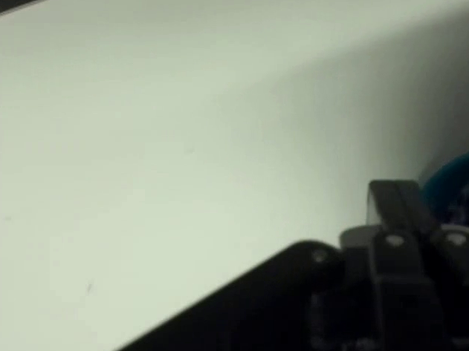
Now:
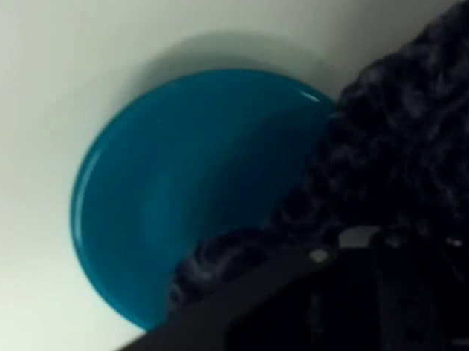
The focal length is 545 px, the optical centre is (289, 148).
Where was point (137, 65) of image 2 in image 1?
[447, 138]
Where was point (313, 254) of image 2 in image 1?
on the gripper
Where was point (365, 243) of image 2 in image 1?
on the gripper
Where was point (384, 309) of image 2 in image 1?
on the gripper
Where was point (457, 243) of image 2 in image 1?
on the gripper
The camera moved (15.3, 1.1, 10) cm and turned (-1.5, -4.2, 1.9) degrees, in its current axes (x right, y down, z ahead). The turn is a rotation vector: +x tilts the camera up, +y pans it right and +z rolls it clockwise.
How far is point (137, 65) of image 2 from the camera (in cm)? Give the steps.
In image 1: (447, 138)
Lens distortion: small
With the camera's turn undone = (447, 138) rotated by (1.5, 4.2, -1.9) degrees = (491, 117)
Disparity in x = 491 - 137 = 354 px
Pixels from centre = 491 - 289 = 202 px
Depth = (focal length · move right - pixels from centre · move ahead) / disparity = (545 · 15.3 - 202 · 10) / 354 = (8338.5 - 2020) / 354 = 6318.5 / 354 = 17.8 cm
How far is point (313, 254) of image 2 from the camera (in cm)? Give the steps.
In image 1: it moves with the camera, so can't triangulate
Depth ≈ 11.9 cm
